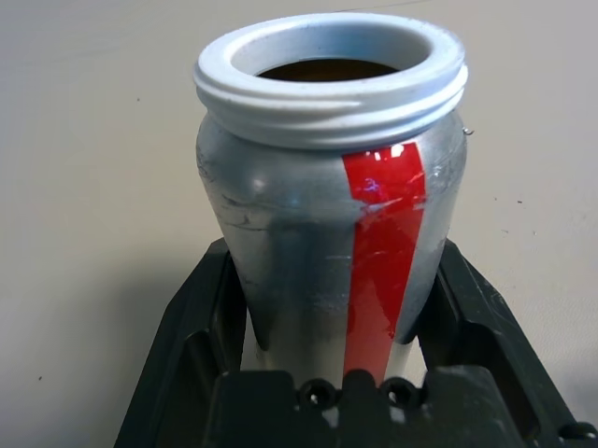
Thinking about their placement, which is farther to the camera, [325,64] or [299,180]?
[325,64]

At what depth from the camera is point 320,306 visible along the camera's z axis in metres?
0.076

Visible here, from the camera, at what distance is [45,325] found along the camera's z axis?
0.517 ft

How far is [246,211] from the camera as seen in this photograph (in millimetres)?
66

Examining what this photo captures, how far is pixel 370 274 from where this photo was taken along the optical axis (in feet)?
0.230

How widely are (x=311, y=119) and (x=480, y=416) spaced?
0.051 m

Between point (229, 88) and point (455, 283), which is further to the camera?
point (455, 283)

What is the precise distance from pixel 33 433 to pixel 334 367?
12.1cm

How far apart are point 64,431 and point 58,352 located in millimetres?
32

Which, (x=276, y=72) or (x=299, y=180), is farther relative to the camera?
(x=276, y=72)

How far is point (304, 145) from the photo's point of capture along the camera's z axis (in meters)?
0.058

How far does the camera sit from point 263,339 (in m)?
0.095

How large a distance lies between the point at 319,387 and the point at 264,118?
45 mm

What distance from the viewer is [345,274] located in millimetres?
69

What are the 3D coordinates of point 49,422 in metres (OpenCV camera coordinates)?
(-0.093, 0.073, 0.135)

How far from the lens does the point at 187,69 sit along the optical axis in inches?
11.42

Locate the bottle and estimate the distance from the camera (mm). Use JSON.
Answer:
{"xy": [331, 201], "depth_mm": 60}

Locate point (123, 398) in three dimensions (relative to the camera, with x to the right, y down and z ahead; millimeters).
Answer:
(-67, 66, 139)
